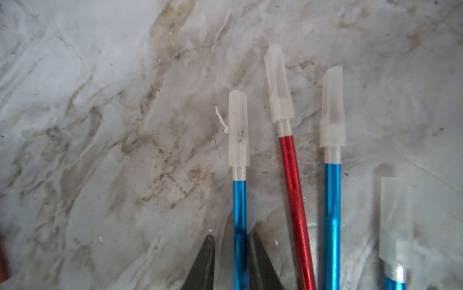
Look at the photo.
[request] Give your best guess for how wide the cap seen at <282, 110> is. [millimeters]
[reply] 10 millimeters
